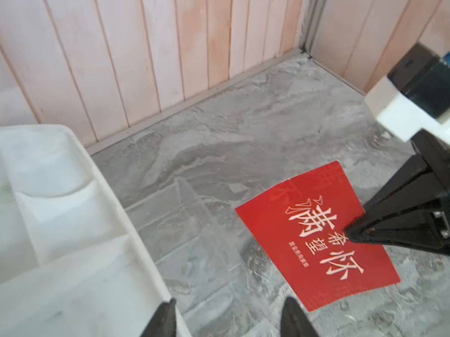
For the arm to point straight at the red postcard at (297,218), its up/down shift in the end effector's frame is 69 mm down.
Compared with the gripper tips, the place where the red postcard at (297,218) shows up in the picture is higher.
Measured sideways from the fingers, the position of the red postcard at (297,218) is 57 mm right.
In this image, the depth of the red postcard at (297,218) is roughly 238 mm.
